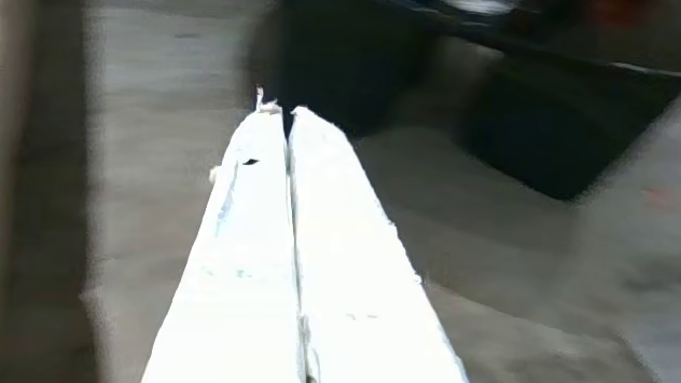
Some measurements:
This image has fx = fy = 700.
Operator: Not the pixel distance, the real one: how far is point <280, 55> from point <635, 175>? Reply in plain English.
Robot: It comes to 724 mm.
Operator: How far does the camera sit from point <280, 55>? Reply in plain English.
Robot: The depth is 1115 mm.
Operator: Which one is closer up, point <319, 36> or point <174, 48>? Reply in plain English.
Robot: Should be point <319, 36>.
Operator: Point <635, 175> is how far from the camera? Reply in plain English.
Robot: Its depth is about 1409 mm.
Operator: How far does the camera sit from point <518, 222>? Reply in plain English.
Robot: That's 1217 mm.
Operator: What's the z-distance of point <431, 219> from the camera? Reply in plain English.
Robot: Looks like 1164 mm.
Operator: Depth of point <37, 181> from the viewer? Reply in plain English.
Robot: It's 992 mm away.
